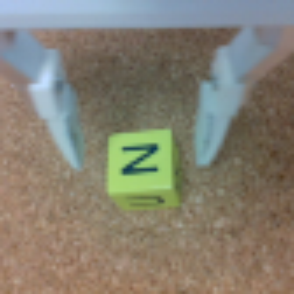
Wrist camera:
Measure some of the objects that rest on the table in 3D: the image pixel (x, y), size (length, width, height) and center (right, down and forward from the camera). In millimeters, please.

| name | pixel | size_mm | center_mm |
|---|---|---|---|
| yellow-green letter cube | [141, 166] | [36, 35, 37] | [1, 15, 208] |

